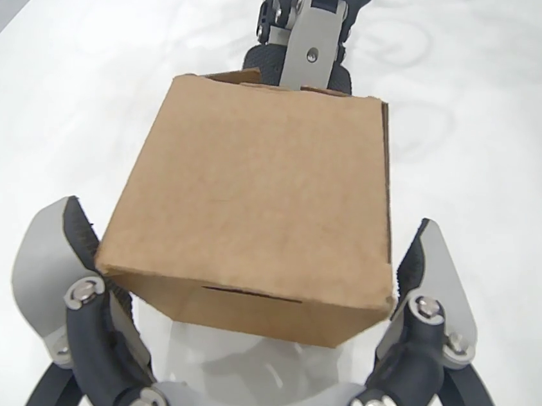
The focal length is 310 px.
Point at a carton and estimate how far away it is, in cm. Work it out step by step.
Location: (250, 218)
Edges: (128, 179), (389, 227)
Size in the image = sqrt((389 - 128)^2 + (227 - 179)^2) = 265 px
Real size: about 8.0 cm
Distance from the camera = focal length * real size / size in the image = 310 * 8.0 / 265 = 9.4 cm
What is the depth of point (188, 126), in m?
0.106
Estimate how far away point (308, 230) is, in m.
0.085
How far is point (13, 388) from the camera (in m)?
0.136
